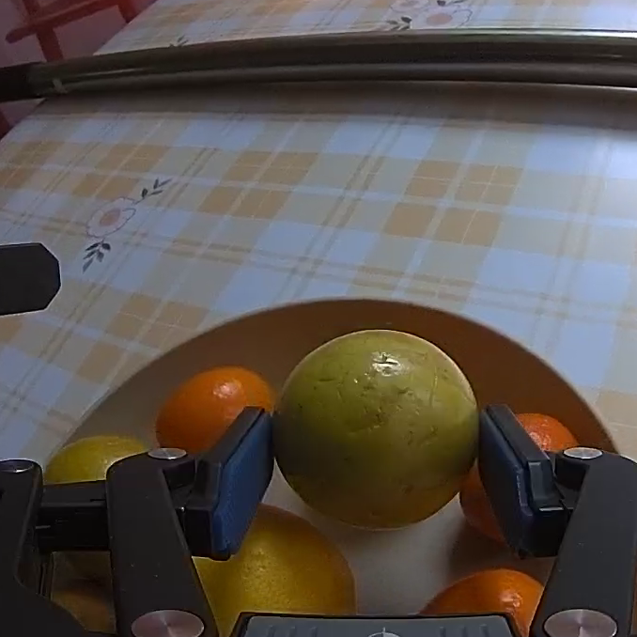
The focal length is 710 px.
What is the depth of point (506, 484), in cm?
11.0
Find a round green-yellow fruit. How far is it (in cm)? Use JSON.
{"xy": [376, 428], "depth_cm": 13.3}
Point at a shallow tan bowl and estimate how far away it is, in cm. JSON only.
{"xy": [521, 353], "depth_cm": 20.4}
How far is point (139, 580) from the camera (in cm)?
6.5
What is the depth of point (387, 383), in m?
0.14
